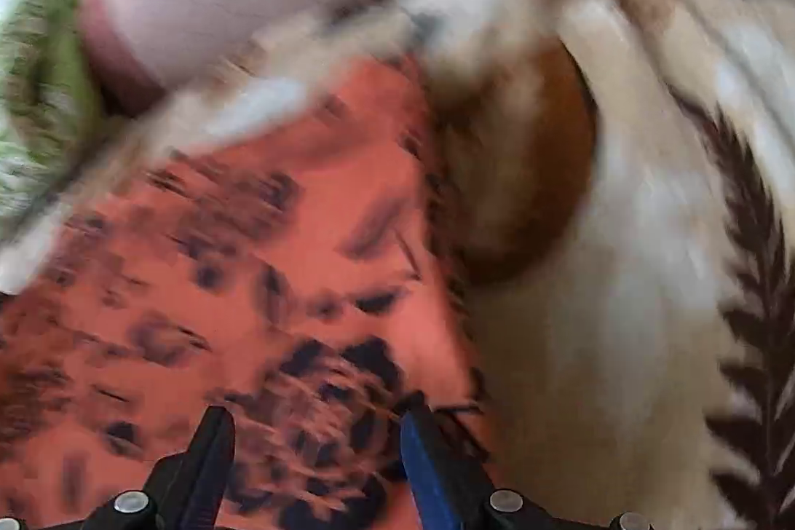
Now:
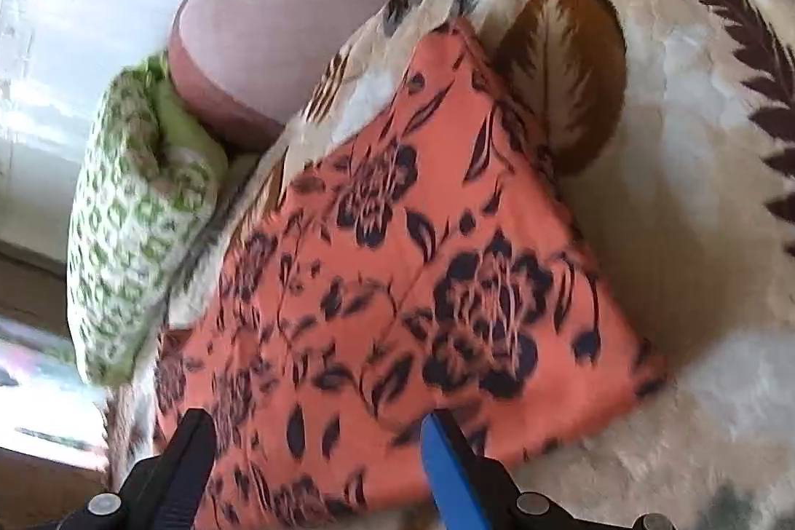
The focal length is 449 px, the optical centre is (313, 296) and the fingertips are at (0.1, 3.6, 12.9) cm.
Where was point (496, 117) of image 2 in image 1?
[417, 192]
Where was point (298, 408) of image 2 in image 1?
[82, 450]
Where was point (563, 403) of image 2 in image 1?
out of view
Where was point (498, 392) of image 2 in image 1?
out of view
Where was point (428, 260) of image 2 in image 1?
[266, 335]
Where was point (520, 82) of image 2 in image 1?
[456, 158]
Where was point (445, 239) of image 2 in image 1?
[295, 317]
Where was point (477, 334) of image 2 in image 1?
[295, 449]
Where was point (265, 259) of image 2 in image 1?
[96, 250]
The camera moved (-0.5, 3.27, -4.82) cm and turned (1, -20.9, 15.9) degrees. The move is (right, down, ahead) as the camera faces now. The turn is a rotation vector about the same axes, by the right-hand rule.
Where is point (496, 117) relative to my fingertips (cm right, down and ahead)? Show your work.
In image 1: (417, 192)
Lens distortion: too large to triangulate
Depth ≈ 17.5 cm
Right of the camera ≈ 8.1 cm
Down from the camera ≈ -7.9 cm
From the fingertips = (right, down, depth) - fingertips = (8.1, -7.9, 17.5) - (0.1, 3.6, 12.9) = (8.0, -11.5, 4.6) cm
Would the fingertips close on that exact spot? no
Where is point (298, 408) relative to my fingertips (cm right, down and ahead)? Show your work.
In image 1: (82, 450)
Lens distortion: too large to triangulate
Depth ≈ 26.0 cm
Right of the camera = (x - centre x) · depth / focal length = (298 - 313) · 26.0 / 449 = -0.9 cm
Down from the camera = (y - centre y) · depth / focal length = (408 - 296) · 26.0 / 449 = 6.5 cm
From the fingertips = (right, down, depth) - fingertips = (-0.9, 6.5, 26.0) - (0.1, 3.6, 12.9) = (-1.0, 2.9, 13.1) cm
Would the fingertips close on that exact spot? no
